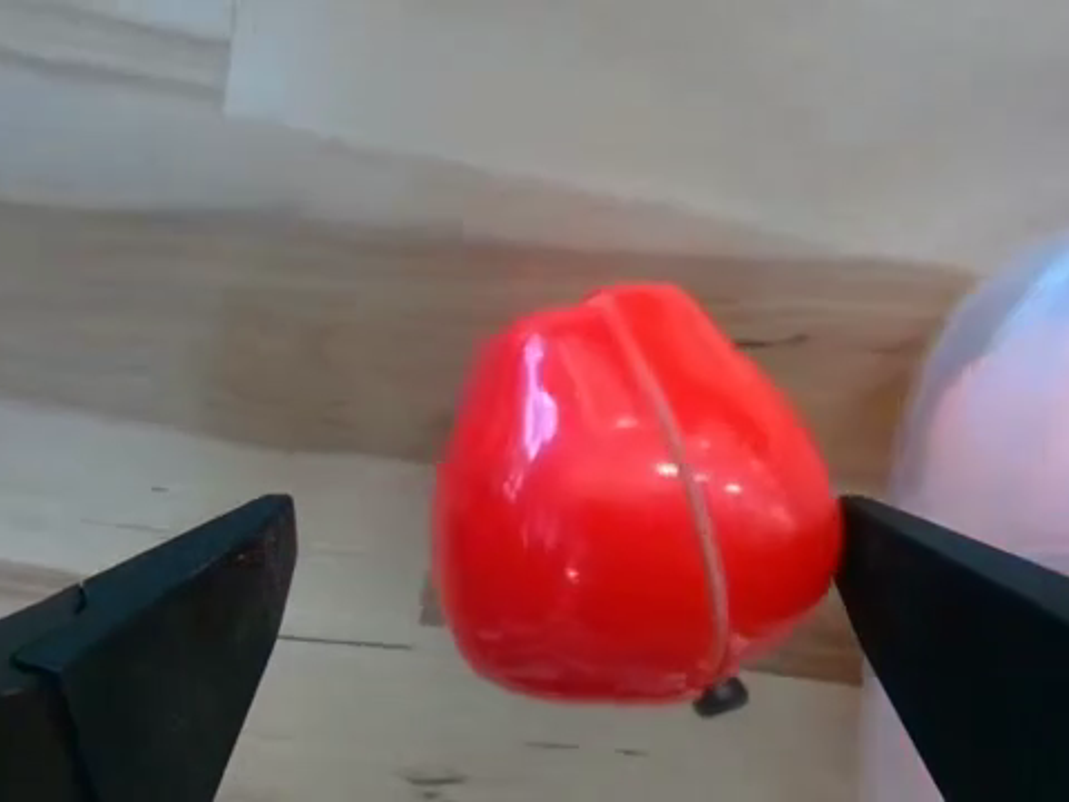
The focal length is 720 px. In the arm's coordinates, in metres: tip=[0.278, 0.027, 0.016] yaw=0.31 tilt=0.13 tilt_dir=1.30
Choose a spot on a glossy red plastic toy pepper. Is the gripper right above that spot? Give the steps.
Glossy red plastic toy pepper: at (635, 502)
Where the gripper would land: (580, 534)
Error right in the image: about 0.003 m
Error up in the image: about 0.013 m
Image right, in the arm's axes = (cos(yaw), sin(yaw)) = (cos(0.31), sin(0.31)) = (0.952, 0.305)
Image up, in the arm's axes = (-sin(yaw), cos(yaw)) = (-0.305, 0.952)
Move = error right * image right + error up * image up = 0.003 * (0.952, 0.305) + 0.013 * (-0.305, 0.952) = (-0.001, 0.013) m
Goal = tip + move = (0.278, 0.027) + (-0.001, 0.013) = (0.277, 0.040) m
Distance to move = sqrt((-0.001)^2 + 0.013^2) = 0.013 m
Lined up (within 0.02 m)? 0.013 < 0.02, so yes
